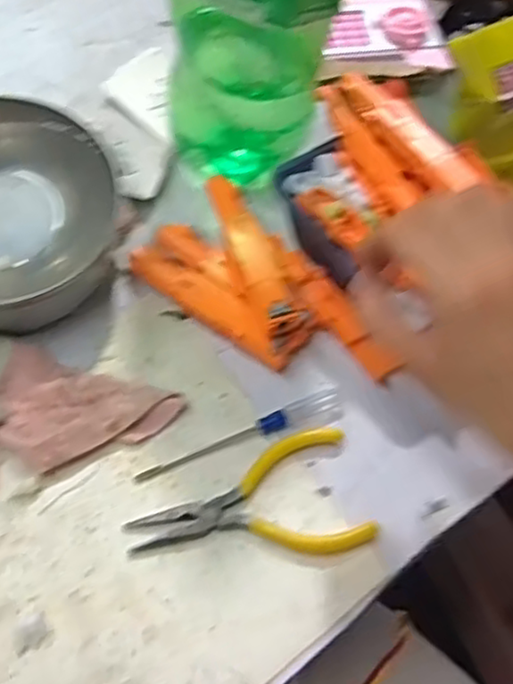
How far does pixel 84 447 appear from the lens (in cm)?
38.9

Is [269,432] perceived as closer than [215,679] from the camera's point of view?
No

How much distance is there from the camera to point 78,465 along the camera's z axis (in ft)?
1.300

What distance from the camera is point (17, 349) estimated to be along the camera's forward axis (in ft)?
1.341

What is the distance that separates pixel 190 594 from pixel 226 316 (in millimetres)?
154

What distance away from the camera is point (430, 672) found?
0.490 m

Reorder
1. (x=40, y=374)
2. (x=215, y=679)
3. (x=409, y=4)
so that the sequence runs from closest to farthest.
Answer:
(x=215, y=679), (x=40, y=374), (x=409, y=4)

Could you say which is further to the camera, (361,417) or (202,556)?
(361,417)

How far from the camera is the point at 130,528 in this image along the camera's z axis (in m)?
0.379

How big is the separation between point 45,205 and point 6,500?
6.93 inches

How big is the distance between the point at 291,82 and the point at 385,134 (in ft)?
0.345

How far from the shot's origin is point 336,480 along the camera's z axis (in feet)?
1.326

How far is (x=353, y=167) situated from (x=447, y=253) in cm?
15.7

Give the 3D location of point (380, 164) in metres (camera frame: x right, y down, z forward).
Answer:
(0.075, -0.110, 0.423)

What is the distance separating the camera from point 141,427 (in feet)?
1.317

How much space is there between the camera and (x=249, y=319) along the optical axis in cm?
42.8

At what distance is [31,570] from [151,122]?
0.316m

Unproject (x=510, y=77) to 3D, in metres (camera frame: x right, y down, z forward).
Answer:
(0.196, -0.208, 0.536)

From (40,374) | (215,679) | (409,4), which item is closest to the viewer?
(215,679)

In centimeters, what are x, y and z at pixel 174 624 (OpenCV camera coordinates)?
(-4.2, 13.5, 36.2)

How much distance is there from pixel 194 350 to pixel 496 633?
57.6 cm

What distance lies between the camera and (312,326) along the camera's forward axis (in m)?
0.431

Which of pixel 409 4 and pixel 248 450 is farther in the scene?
pixel 409 4
